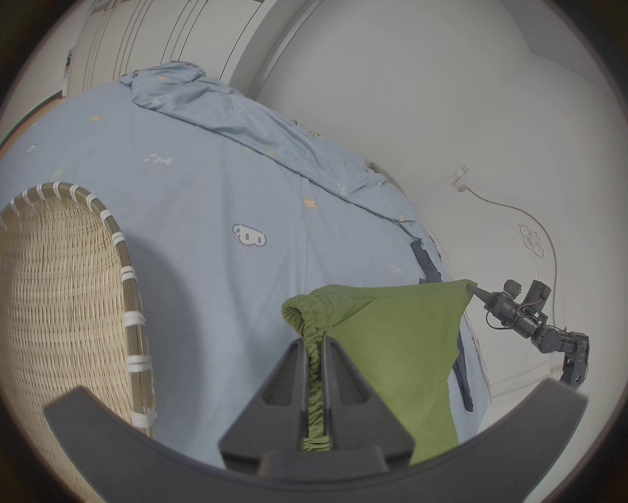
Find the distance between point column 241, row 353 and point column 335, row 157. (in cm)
61.7 cm

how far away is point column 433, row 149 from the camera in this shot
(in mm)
1330 mm

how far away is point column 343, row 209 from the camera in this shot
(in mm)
474 mm

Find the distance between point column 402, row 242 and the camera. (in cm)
63.8 cm

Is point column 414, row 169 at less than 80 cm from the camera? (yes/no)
no

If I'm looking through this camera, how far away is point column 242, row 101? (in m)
0.416 m

